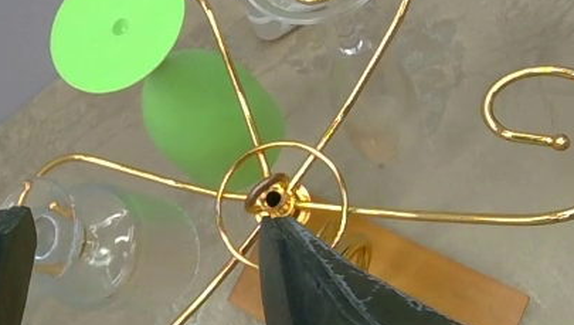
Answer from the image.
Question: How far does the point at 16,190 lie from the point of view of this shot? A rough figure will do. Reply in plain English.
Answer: Roughly 67 cm.

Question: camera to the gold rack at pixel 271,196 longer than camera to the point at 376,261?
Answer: nope

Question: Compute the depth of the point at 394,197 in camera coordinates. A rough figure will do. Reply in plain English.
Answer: Somewhere near 58 cm.

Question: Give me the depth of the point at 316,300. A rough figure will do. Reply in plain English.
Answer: I'd say 9 cm.

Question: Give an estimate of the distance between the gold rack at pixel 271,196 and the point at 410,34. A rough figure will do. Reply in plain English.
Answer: My estimate is 41 cm.

